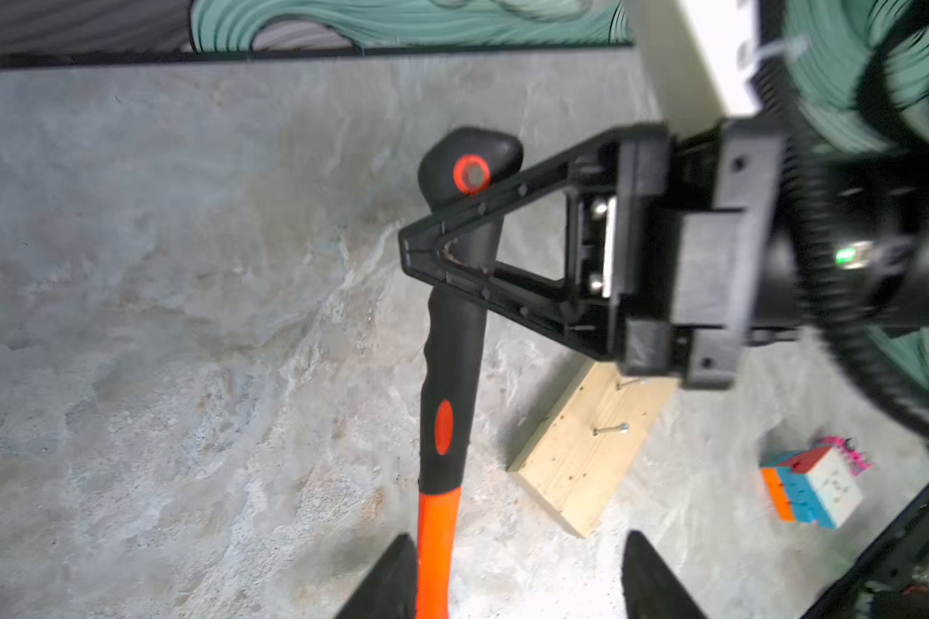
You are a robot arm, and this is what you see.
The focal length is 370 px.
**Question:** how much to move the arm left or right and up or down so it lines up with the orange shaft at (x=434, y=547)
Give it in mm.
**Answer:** 38mm left, then 71mm down.

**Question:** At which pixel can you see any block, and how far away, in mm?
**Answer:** (x=581, y=455), 321mm

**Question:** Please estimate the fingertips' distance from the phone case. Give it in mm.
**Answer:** Not in the image.

